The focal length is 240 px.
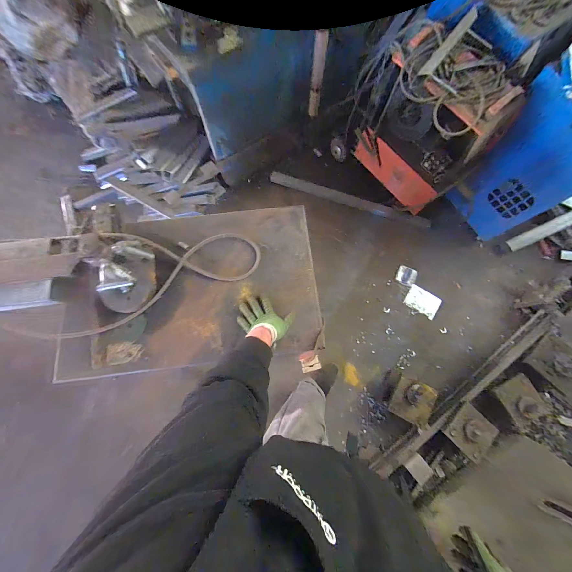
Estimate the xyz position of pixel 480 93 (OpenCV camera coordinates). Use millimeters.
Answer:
(770, -762, 959)

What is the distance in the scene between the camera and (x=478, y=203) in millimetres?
1344

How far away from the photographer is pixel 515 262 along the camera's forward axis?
1411 millimetres

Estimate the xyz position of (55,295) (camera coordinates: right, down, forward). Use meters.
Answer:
(-0.674, 0.027, 0.708)

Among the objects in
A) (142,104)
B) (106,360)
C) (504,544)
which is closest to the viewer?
(106,360)

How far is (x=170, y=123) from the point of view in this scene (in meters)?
1.403

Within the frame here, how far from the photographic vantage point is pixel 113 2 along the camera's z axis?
1.191 m

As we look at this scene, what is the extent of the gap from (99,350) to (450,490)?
1.562 meters

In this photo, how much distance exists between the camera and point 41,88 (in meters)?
1.521

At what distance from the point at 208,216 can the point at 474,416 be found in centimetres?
146.3

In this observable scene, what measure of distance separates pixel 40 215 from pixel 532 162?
2920mm

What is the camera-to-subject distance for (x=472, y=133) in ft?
3.161

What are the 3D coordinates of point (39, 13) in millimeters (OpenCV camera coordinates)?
(-1170, -1295, 1153)

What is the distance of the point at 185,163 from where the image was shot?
1377 mm

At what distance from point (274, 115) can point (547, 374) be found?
6.793 ft

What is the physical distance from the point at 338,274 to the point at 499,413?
105.8cm

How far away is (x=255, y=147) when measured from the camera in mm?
1438

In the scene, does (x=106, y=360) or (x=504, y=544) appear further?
(x=504, y=544)

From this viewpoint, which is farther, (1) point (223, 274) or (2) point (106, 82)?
(2) point (106, 82)

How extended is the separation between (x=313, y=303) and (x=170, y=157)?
124.0 cm

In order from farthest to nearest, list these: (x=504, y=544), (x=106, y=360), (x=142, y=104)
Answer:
(x=142, y=104) > (x=504, y=544) > (x=106, y=360)

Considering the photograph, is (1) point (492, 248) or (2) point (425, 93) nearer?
(2) point (425, 93)

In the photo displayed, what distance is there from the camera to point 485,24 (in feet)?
3.161
